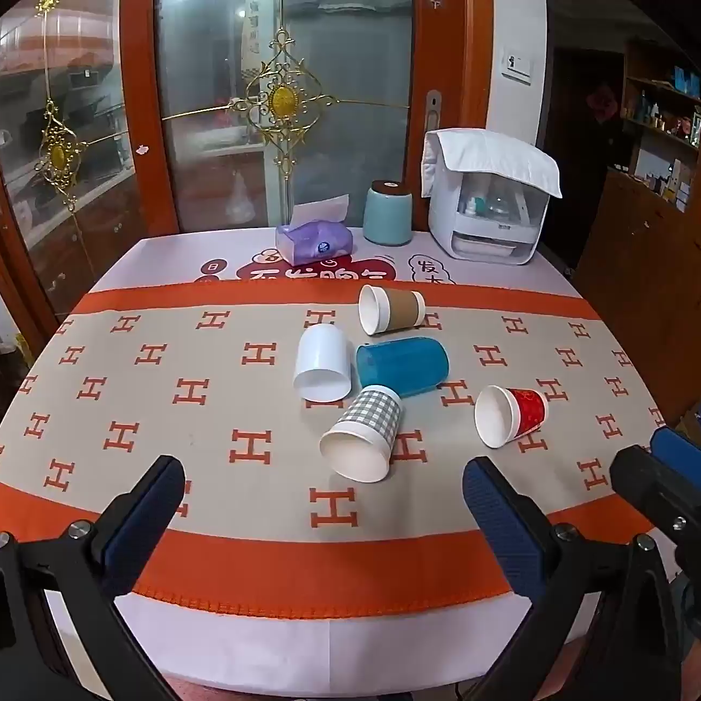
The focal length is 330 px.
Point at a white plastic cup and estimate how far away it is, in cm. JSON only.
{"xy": [323, 363], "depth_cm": 36.6}
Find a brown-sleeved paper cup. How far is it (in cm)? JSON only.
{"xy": [392, 309], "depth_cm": 44.6}
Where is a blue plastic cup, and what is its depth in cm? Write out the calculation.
Position in the image: (403, 364)
Edges: (398, 339), (407, 397)
Size in the image = √((407 - 398)² + (397 - 339)²) = 59 px
True size ≈ 7.0 cm
Distance from the camera = focal length · true size / size in the image = 330 · 7.0 / 59 = 39.2 cm
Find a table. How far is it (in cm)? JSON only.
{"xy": [225, 637], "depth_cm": 21.1}
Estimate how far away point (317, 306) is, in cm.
53.3
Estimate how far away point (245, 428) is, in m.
0.371
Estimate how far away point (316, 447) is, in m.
0.356
